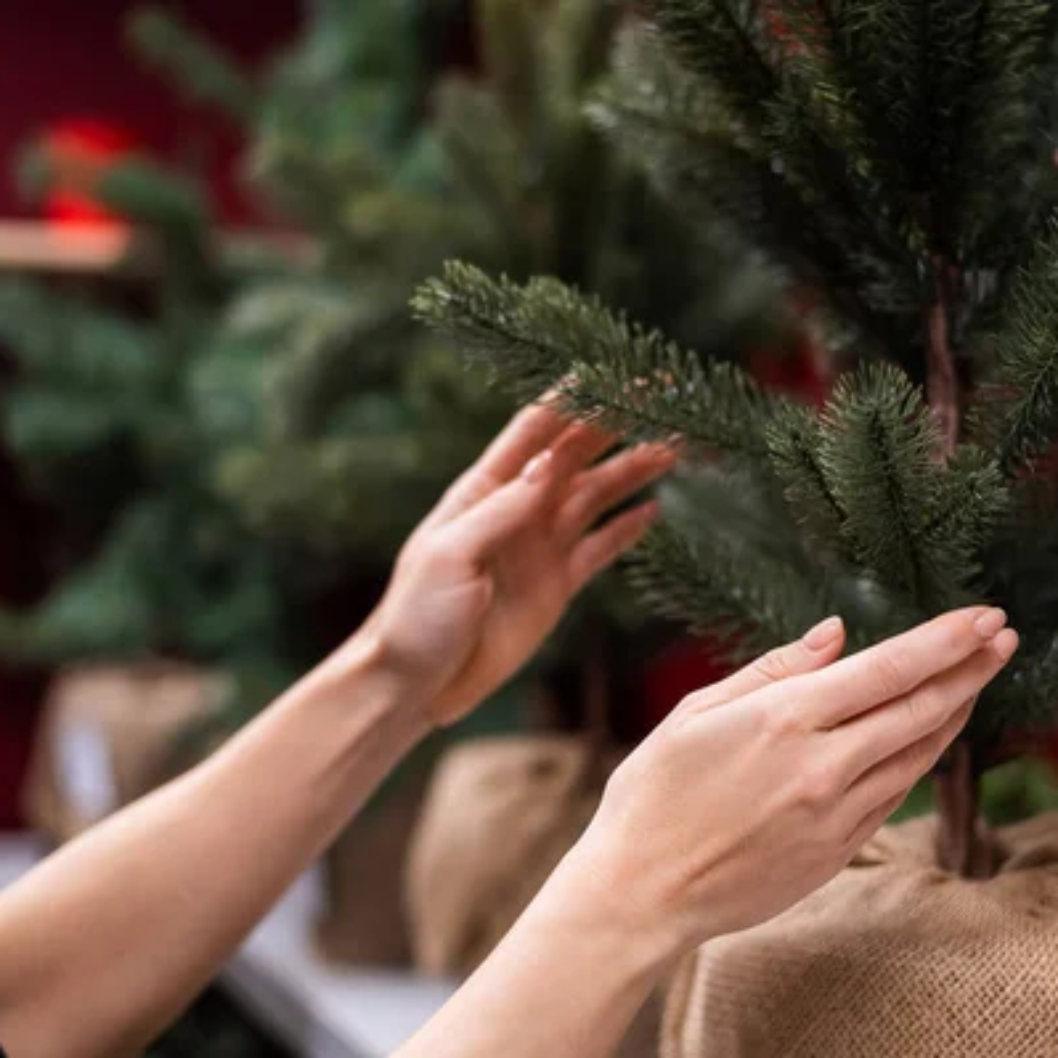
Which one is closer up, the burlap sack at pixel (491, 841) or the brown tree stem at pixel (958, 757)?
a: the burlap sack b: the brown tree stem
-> b
